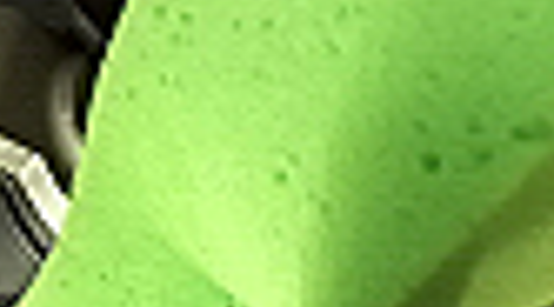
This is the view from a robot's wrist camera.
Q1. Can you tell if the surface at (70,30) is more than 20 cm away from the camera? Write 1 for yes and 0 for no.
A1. 1

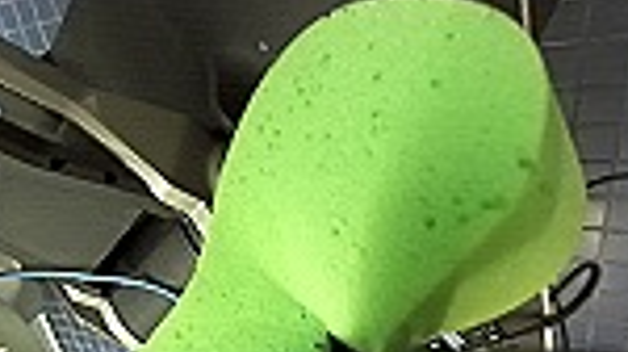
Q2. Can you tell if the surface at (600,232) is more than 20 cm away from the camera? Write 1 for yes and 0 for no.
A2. 1

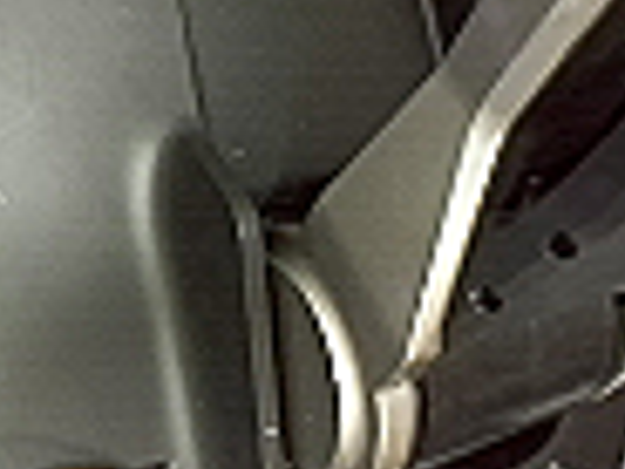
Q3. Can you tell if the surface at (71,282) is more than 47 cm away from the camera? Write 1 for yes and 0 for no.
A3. 0

